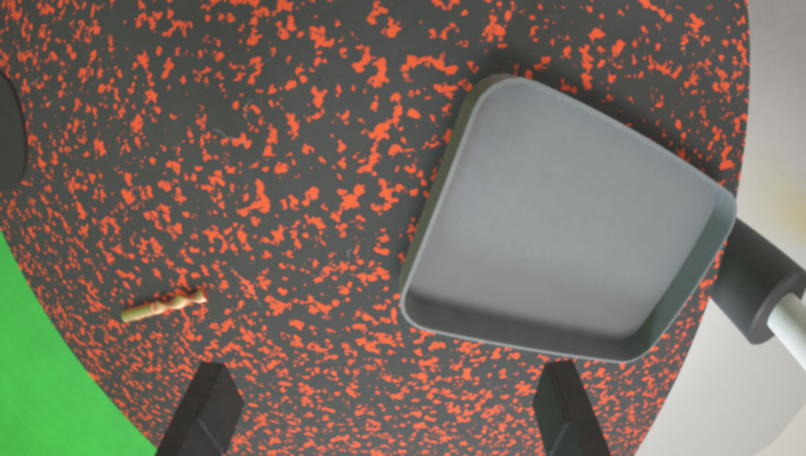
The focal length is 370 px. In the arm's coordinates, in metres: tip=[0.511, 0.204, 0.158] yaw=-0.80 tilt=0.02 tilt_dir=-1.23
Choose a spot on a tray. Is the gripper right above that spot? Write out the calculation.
Tray: pixel (559, 229)
Where the gripper would land: (389, 224)
Offset right in the image ~ 0.091 m
Offset up in the image ~ -0.006 m
Image right, in the arm's axes = (cos(yaw), sin(yaw)) = (cos(-0.80), sin(-0.80)) = (0.697, -0.717)
Image up, in the arm's axes = (-sin(yaw), cos(yaw)) = (0.717, 0.697)
Move = offset right * image right + offset up * image up = 0.091 * (0.697, -0.717) + (-0.006) * (0.717, 0.697) = (0.059, -0.069) m
New position = tip + move = (0.511, 0.204) + (0.059, -0.069) = (0.570, 0.135) m
Distance to move = sqrt(0.059**2 + (-0.069)**2) = 0.091 m
Lined up (within 0.02 m)? 0.091 >= 0.02, so no
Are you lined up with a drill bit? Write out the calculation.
Drill bit: pixel (163, 306)
Where the gripper would land: (389, 224)
Offset right in the image ~ -0.156 m
Offset up in the image ~ -0.050 m
Image right, in the arm's axes = (cos(yaw), sin(yaw)) = (cos(-0.80), sin(-0.80)) = (0.697, -0.717)
Image up, in the arm's axes = (-sin(yaw), cos(yaw)) = (0.717, 0.697)
Move = offset right * image right + offset up * image up = -0.156 * (0.697, -0.717) + (-0.050) * (0.717, 0.697) = (-0.145, 0.077) m
New position = tip + move = (0.511, 0.204) + (-0.145, 0.077) = (0.366, 0.281) m
Distance to move = sqrt((-0.145)**2 + 0.077**2) = 0.164 m
Lined up (within 0.02 m)? 0.164 >= 0.02, so no
